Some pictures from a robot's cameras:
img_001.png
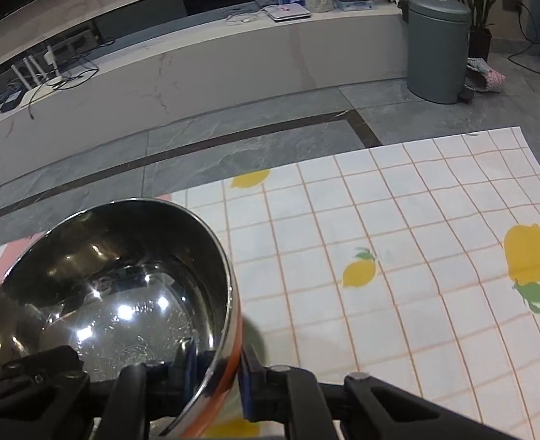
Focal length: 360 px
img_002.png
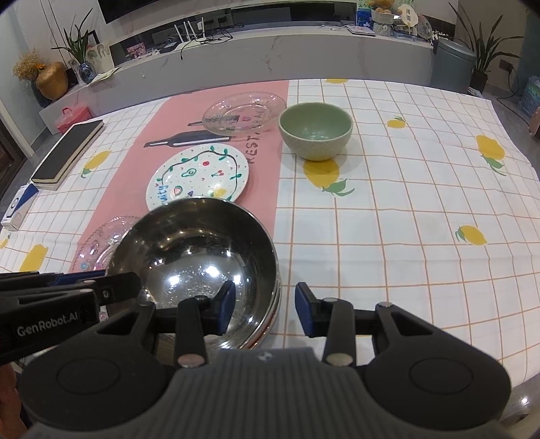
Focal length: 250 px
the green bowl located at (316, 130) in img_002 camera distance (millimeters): 351
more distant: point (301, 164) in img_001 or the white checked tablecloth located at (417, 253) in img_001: point (301, 164) in img_001
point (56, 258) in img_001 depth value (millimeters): 152
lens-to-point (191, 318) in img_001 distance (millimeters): 149
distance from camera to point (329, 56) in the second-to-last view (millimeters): 1345
